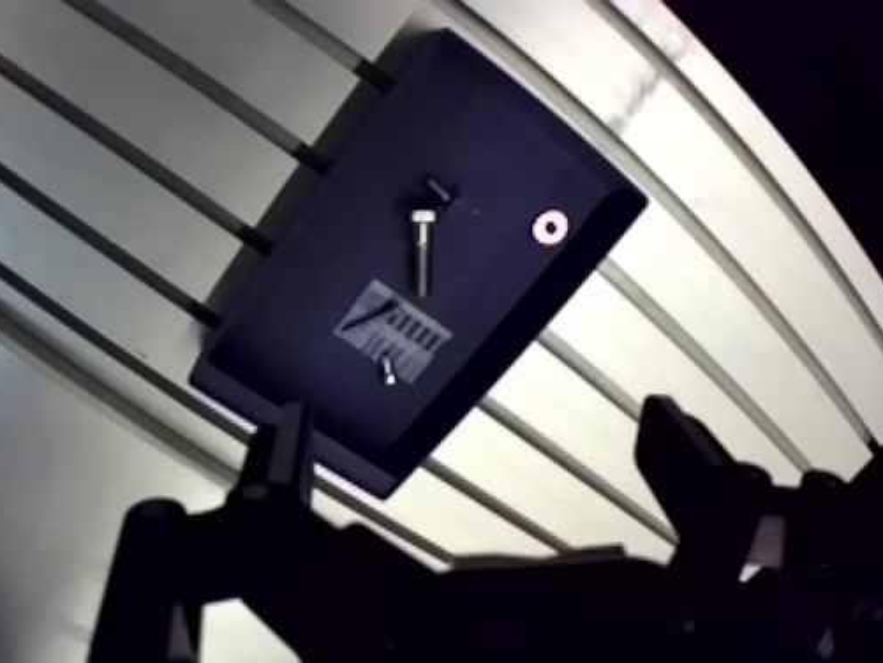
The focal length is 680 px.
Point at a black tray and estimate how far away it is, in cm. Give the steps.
Pixel: (321, 300)
Edge pixels: (312, 199), (522, 351)
Size in pixels = √((522 - 312)² + (351 - 199)²) = 259 px
Actual size ≈ 12.7 cm
Depth = focal length · actual size / size in pixels = 680 · 12.7 / 259 = 33.3 cm
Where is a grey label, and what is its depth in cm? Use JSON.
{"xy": [397, 325], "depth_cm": 34.4}
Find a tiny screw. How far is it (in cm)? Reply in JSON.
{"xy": [388, 372], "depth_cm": 35.0}
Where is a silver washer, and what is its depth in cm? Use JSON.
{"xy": [550, 224], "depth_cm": 32.3}
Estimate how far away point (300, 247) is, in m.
0.33
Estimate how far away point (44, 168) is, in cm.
31.7
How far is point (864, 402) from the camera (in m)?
0.37
